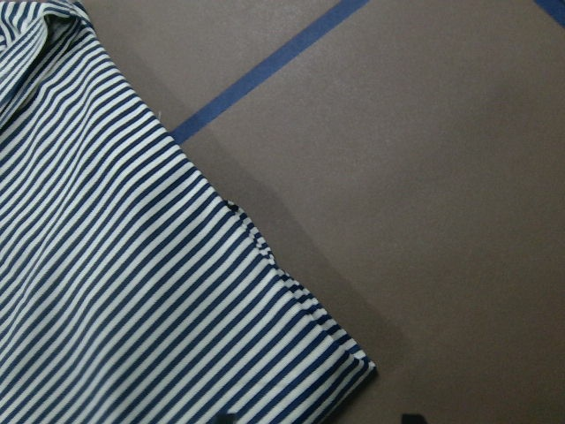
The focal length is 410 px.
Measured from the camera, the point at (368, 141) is 0.202 m away.
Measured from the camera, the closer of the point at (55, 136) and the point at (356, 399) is the point at (356, 399).
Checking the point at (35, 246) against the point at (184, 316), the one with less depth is the point at (184, 316).
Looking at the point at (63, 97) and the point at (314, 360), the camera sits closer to the point at (314, 360).
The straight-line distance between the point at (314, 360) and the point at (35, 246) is 0.165 m.
